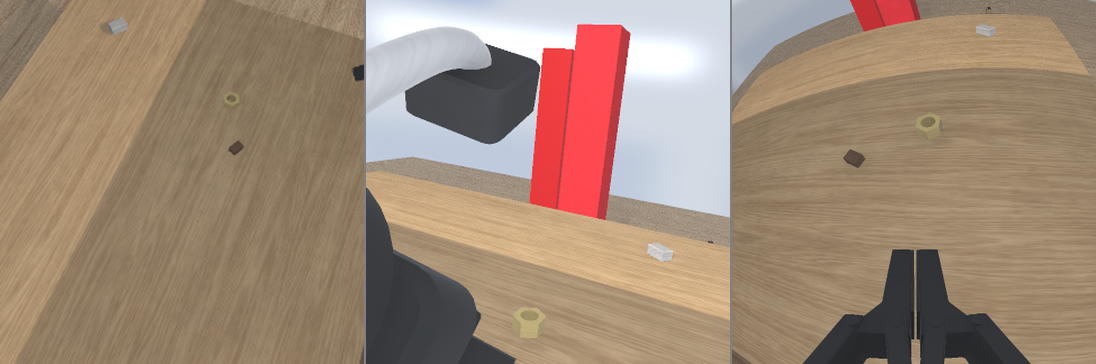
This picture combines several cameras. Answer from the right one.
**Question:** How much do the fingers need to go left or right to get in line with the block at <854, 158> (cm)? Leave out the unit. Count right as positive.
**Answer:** -10.1

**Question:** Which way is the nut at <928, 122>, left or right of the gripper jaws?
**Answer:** right

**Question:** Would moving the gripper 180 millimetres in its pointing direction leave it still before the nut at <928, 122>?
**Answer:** Yep.

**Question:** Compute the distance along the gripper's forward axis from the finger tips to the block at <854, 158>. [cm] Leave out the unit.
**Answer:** 28.1

